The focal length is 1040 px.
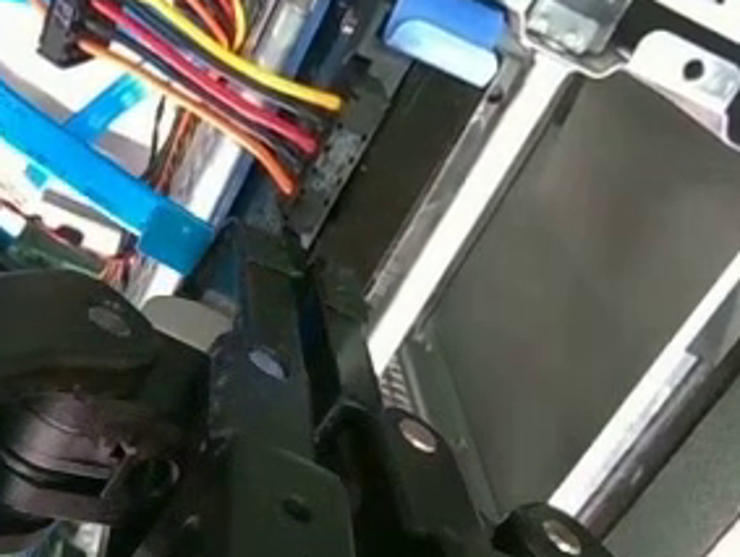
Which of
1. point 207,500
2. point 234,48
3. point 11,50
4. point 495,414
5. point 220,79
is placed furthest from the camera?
point 11,50

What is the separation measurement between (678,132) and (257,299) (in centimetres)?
13.8

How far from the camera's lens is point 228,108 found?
6.34 inches

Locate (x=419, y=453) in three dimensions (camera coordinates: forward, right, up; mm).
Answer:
(122, 6, -20)

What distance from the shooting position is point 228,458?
9.3cm

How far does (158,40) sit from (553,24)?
0.059 metres

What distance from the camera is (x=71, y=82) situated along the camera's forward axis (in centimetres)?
30.9

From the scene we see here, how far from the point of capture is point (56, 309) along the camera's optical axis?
105mm

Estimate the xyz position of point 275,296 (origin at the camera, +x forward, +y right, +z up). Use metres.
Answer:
(0.137, -0.013, -0.002)

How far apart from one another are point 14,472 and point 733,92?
4.73 inches

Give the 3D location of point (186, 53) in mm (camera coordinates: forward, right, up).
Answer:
(159, -28, 34)

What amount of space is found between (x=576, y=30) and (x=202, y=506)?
0.102 meters

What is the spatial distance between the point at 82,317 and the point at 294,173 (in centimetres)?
6.3

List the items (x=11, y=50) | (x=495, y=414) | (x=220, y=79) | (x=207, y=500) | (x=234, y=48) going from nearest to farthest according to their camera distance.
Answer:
(x=207, y=500)
(x=220, y=79)
(x=234, y=48)
(x=495, y=414)
(x=11, y=50)

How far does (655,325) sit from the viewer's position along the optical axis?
0.686ft

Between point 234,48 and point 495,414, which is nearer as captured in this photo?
point 234,48

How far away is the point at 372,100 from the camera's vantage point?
158 mm

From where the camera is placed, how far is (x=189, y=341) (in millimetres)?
122

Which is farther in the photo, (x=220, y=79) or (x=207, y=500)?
(x=220, y=79)

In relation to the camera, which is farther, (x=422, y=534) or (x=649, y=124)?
(x=649, y=124)

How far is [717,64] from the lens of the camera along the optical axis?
0.165m

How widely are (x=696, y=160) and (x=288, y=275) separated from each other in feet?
0.363

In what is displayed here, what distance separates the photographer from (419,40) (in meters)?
0.157
